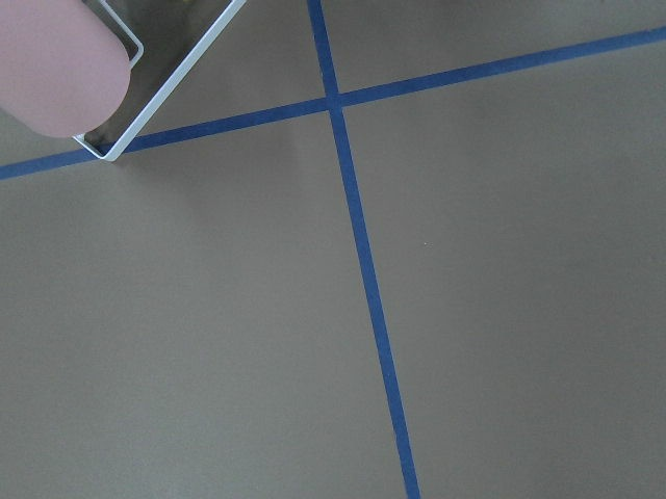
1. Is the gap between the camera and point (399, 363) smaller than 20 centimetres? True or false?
False
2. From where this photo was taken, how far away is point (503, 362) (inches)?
14.4 inches
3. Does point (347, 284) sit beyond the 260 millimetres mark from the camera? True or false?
True
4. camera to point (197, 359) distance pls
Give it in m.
0.369 metres
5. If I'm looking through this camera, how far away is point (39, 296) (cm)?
36.8 centimetres
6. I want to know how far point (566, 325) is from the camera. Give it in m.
0.363 metres
